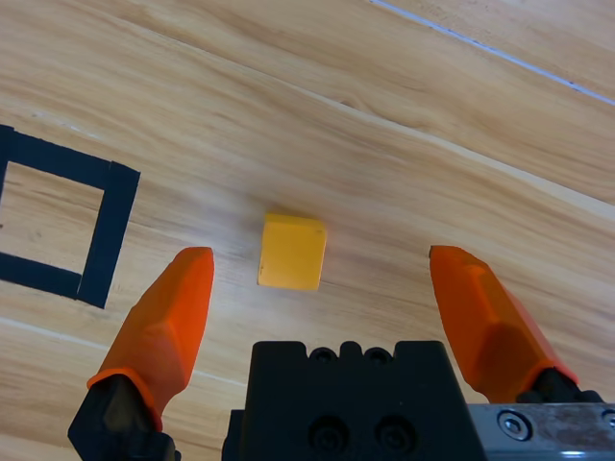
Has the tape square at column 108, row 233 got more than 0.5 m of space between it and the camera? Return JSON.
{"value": false}
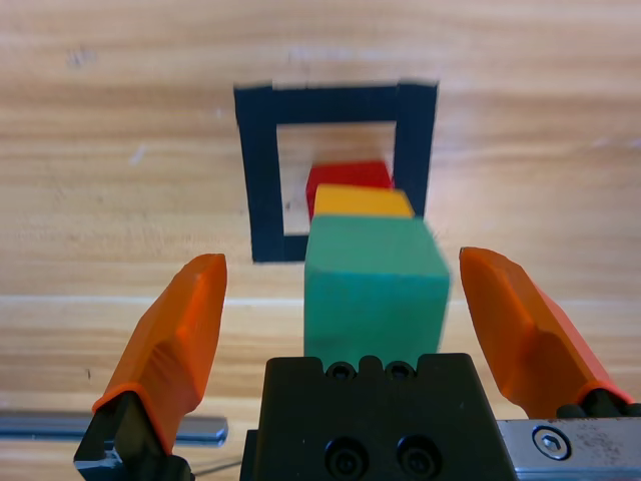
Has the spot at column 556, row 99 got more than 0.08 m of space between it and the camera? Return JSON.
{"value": true}
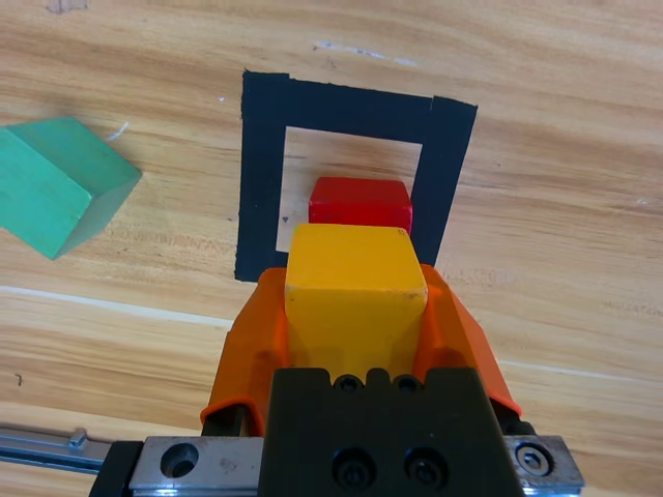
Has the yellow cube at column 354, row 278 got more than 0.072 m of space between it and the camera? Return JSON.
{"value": true}
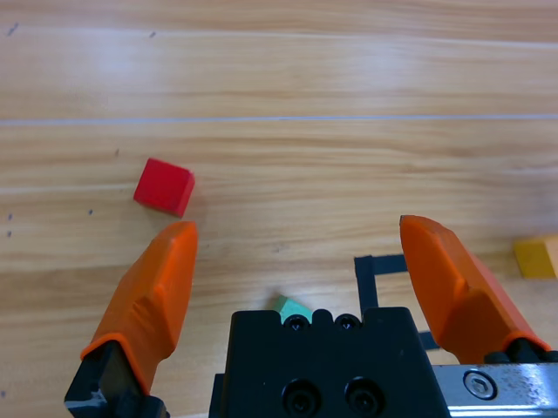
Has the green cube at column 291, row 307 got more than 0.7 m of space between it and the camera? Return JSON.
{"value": false}
